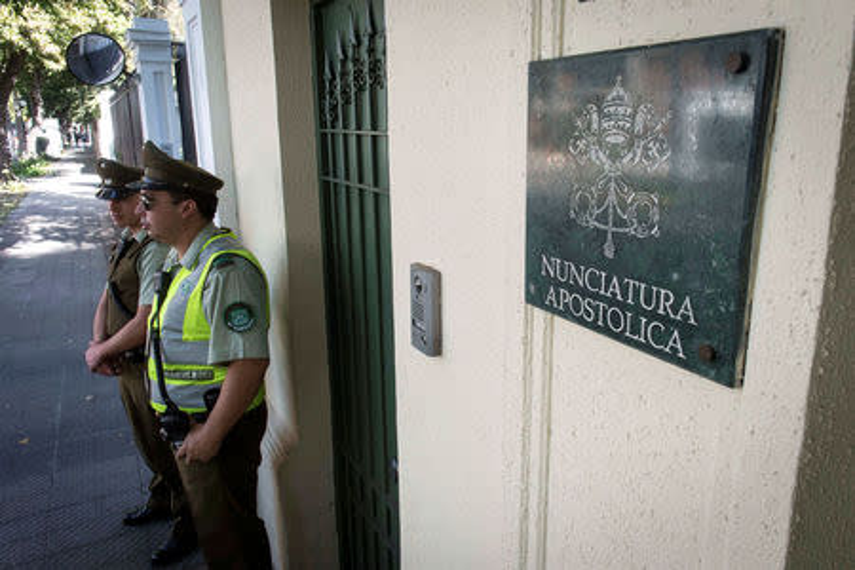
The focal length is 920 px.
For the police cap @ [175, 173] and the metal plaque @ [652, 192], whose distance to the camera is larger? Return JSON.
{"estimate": "police cap"}

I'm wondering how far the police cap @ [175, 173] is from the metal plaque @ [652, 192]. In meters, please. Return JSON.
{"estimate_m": 1.77}

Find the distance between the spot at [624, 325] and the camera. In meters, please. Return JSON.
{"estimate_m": 1.59}

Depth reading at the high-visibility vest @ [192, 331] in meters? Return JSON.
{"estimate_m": 2.76}

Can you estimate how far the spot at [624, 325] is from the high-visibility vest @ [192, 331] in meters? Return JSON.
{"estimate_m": 1.57}

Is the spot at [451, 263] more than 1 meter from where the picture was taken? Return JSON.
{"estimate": true}

